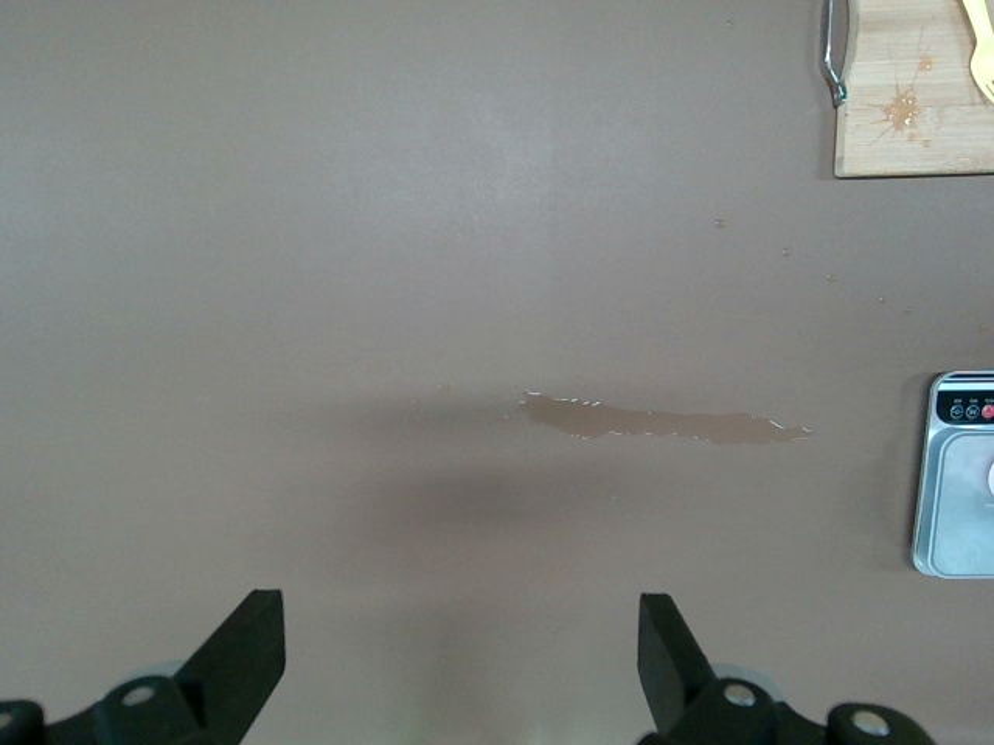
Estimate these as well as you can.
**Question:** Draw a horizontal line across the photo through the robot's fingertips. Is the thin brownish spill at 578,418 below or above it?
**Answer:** above

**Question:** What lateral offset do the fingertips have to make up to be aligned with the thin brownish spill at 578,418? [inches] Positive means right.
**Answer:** 3.3

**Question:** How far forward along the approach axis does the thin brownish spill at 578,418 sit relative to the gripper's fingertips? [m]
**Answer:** 0.415

